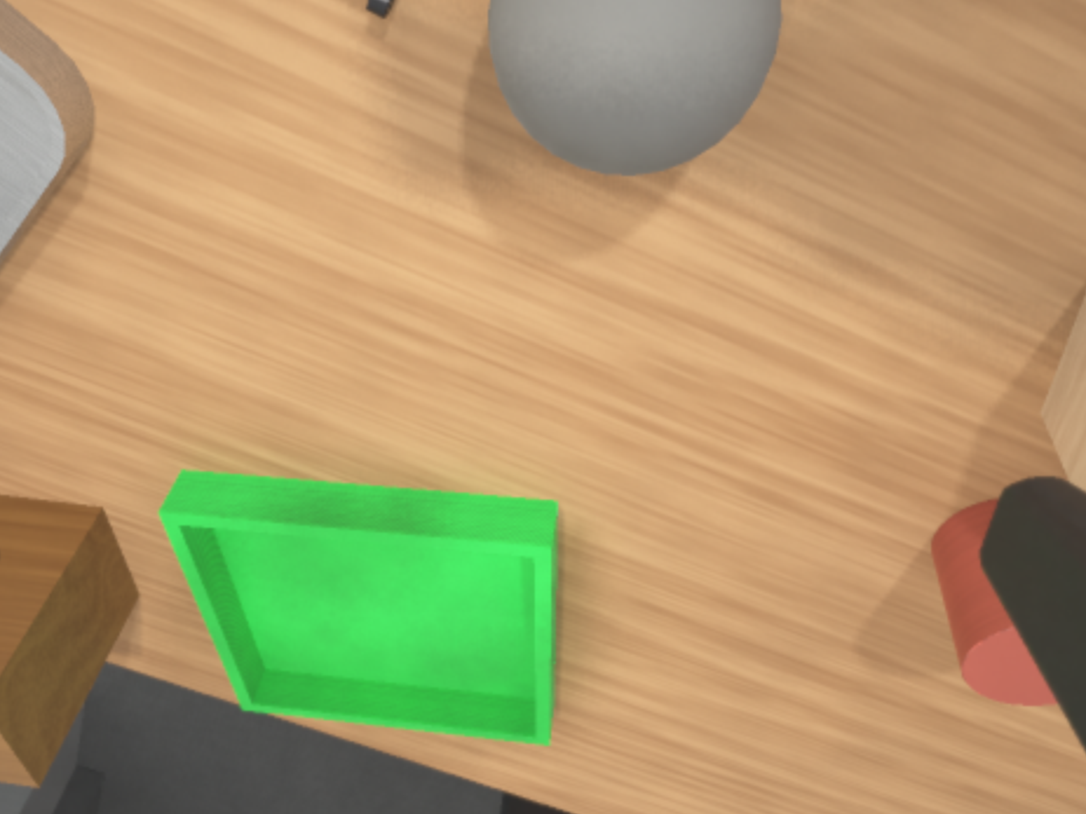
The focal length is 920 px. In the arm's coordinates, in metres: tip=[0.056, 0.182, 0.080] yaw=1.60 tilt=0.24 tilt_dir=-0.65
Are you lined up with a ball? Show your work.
Ball: at (634, 19)
Where the gripper would land: (574, 100)
Error right in the image ≈ 0.009 m
Error up in the image ≈ 0.015 m
Image right, in the arm's axes = (cos(yaw), sin(yaw)) = (cos(1.60), sin(1.60)) = (-0.029, 1.000)
Image up, in the arm's axes = (-sin(yaw), cos(yaw)) = (-1.000, -0.029)
Move = error right × image right + error up × image up = 0.009 × (-0.029, 1.000) + 0.015 × (-1.000, -0.029) = (-0.015, 0.009) m
Goal = tip + move = (0.056, 0.182) + (-0.015, 0.009) = (0.041, 0.191) m
Distance to move = √((-0.015)² + 0.009²) = 0.017 m
Lined up (within 0.02 m)? 0.017 < 0.02, so yes
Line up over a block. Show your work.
Block: at (10, 636)
Where the gripper would land: (574, 100)
Error right in the image ≈ -0.189 m
Error up in the image ≈ -0.206 m
Image right, in the arm's axes = (cos(yaw), sin(yaw)) = (cos(1.60), sin(1.60)) = (-0.029, 1.000)
Image up, in the arm's axes = (-sin(yaw), cos(yaw)) = (-1.000, -0.029)
Move = error right × image right + error up × image up = -0.189 × (-0.029, 1.000) + (-0.206) × (-1.000, -0.029) = (0.211, -0.183) m
Goal = tip + move = (0.056, 0.182) + (0.211, -0.183) = (0.267, -0.001) m
Distance to move = √(0.211² + (-0.183)²) = 0.279 m
Lined up before the move (within 0.02 m)? 0.279 ≥ 0.02, so no
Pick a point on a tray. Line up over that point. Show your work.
Tray: at (376, 601)
Where the gripper would land: (574, 100)
Error right in the image ≈ -0.073 m
Error up in the image ≈ -0.244 m
Image right, in the arm's axes = (cos(yaw), sin(yaw)) = (cos(1.60), sin(1.60)) = (-0.029, 1.000)
Image up, in the arm's axes = (-sin(yaw), cos(yaw)) = (-1.000, -0.029)
Move = error right × image right + error up × image up = -0.073 × (-0.029, 1.000) + (-0.244) × (-1.000, -0.029) = (0.246, -0.066) m
Goal = tip + move = (0.056, 0.182) + (0.246, -0.066) = (0.302, 0.116) m
Distance to move = √(0.246² + (-0.066)²) = 0.255 m
Lined up before the move (within 0.02 m)? 0.255 ≥ 0.02, so no
